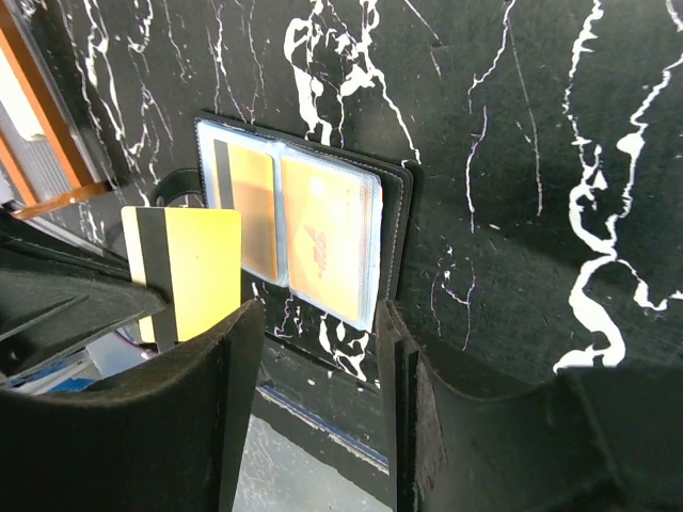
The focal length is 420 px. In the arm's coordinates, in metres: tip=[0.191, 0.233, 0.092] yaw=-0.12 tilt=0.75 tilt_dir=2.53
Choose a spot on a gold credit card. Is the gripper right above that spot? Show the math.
Gold credit card: at (184, 250)
Going straight down, the gripper lands at: (425, 229)
Offset right in the picture ~ -0.091 m
Offset up in the picture ~ -0.012 m
Picture right, in the arm's axes = (cos(yaw), sin(yaw)) = (cos(-0.12), sin(-0.12)) = (0.993, -0.120)
Picture up, in the arm's axes = (-sin(yaw), cos(yaw)) = (0.120, 0.993)
Move = offset right * picture right + offset up * picture up = -0.091 * (0.993, -0.120) + (-0.012) * (0.120, 0.993) = (-0.092, -0.001) m
Goal = tip + move = (0.191, 0.233) + (-0.092, -0.001) = (0.099, 0.232) m
Distance to move = sqrt((-0.092)**2 + (-0.001)**2) = 0.092 m
Lined up (within 0.02 m)? 0.092 >= 0.02, so no
